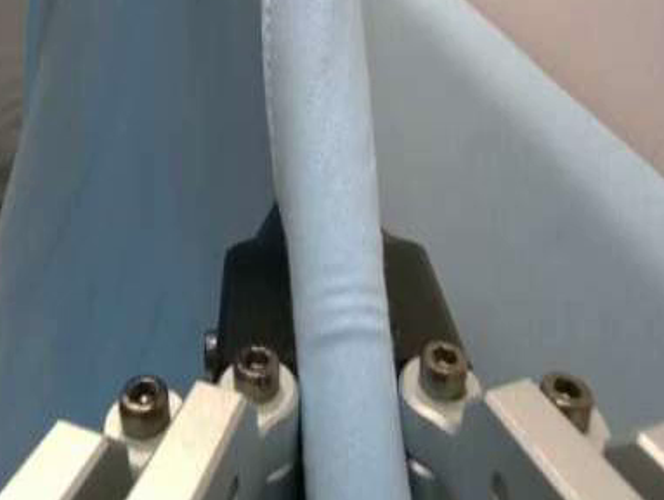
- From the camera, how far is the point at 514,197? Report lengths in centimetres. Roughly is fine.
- 73 cm
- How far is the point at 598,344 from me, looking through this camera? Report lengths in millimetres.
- 638 mm
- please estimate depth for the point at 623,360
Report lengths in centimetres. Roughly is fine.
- 62 cm
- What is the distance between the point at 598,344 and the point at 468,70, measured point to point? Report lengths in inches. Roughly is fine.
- 13 in
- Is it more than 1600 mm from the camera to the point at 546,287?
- no
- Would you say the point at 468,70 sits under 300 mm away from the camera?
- no
